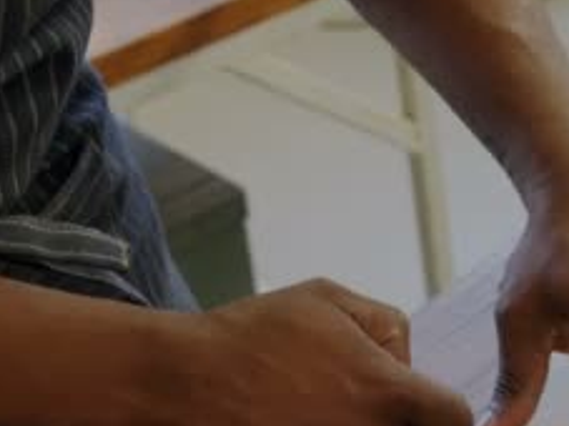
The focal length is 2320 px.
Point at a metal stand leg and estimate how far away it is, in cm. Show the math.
Pixel: (427, 181)
Opposite edges: (404, 61), (442, 289)
Span in the image = √((442 - 404)² + (289 - 61)²) = 231 px
True span ≈ 23.9 cm
Distance from the camera = focal length · true span / span in the image = 2320 · 23.9 / 231 = 240.0 cm
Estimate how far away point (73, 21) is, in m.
1.16
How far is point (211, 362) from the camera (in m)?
1.03
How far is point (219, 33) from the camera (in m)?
1.95
